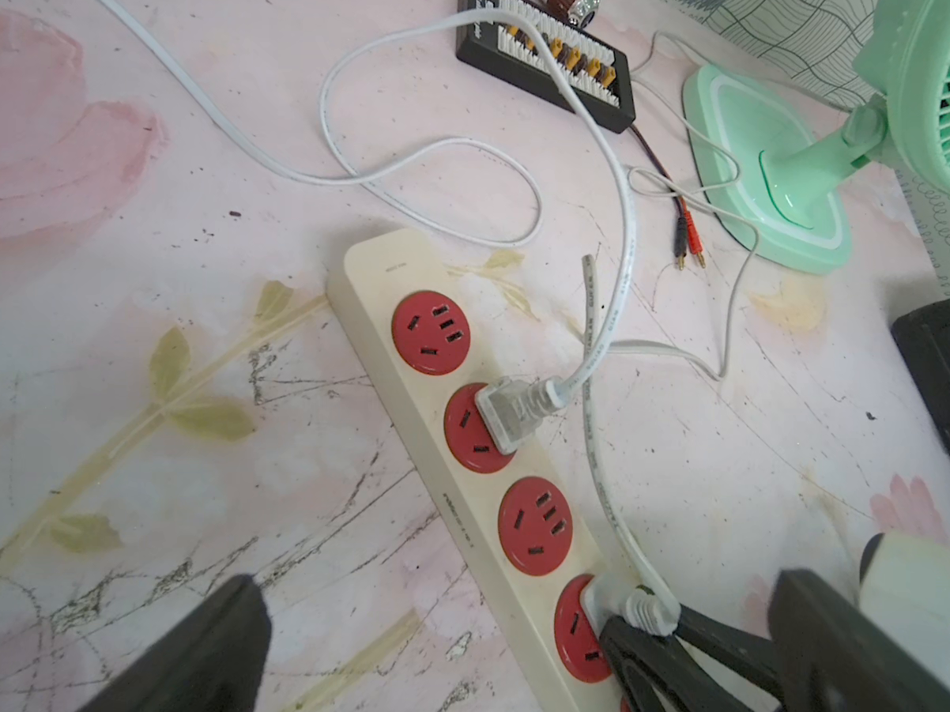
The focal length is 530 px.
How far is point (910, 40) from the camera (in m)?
0.317
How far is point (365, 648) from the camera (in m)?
0.206
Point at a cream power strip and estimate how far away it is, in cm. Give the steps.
Position in the image: (523, 539)
Endpoints: (456, 541), (559, 486)
Apparent span = sqrt((559 - 456)^2 + (541 - 486)^2) = 117 px
Real span: about 5.0 cm
Depth = focal length * real span / apparent span = 530 * 5.0 / 117 = 22.6 cm
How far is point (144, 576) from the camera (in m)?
0.180
